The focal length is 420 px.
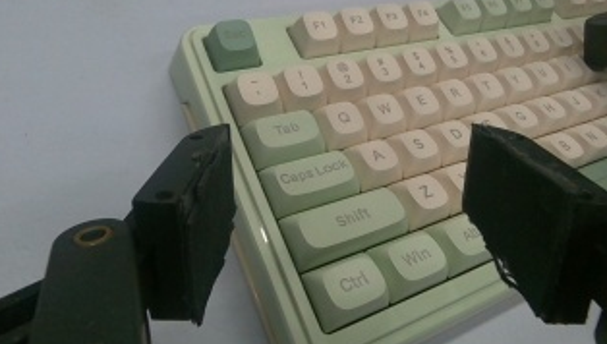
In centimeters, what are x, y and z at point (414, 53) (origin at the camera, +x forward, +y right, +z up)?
(18.2, 4.9, 5.2)

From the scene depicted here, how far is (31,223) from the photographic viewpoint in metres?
0.15

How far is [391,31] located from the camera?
187mm

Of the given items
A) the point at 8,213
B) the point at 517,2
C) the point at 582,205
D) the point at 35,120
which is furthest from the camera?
the point at 517,2

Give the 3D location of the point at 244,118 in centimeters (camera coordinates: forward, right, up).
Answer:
(15.1, -2.1, 1.9)

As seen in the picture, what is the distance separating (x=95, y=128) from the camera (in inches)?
6.78

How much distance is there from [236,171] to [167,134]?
5.1cm

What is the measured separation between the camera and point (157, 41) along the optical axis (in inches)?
8.14

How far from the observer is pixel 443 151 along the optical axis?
0.529ft

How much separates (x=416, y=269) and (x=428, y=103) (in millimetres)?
73

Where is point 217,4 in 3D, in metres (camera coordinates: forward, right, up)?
(0.232, -0.048, 0.094)

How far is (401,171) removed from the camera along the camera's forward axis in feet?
0.50

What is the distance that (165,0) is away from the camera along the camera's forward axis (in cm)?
22.5

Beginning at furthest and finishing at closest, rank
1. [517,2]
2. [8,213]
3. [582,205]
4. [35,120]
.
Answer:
1. [517,2]
2. [35,120]
3. [8,213]
4. [582,205]

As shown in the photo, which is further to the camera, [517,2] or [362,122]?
[517,2]

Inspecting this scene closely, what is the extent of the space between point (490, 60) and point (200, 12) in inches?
5.98

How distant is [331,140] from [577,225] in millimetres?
94

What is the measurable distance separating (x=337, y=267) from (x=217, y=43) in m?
0.10

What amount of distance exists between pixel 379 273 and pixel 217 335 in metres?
0.06

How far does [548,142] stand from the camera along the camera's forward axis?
175mm

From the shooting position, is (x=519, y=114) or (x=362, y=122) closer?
(x=362, y=122)

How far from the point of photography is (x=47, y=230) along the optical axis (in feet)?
0.48

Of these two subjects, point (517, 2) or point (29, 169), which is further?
point (517, 2)
